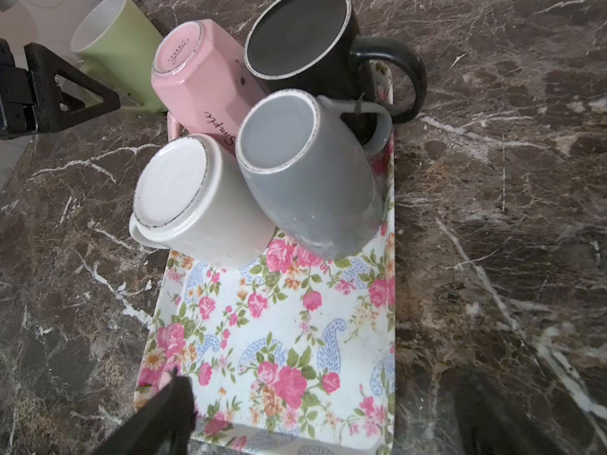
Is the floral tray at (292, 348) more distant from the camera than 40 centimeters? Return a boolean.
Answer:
False
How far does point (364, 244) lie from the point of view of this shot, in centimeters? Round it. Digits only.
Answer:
23
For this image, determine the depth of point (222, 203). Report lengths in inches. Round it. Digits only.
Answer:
8
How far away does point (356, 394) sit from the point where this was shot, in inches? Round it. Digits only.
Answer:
8
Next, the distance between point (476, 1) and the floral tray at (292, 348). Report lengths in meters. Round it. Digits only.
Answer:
0.33
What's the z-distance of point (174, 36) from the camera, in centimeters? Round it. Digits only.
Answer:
23
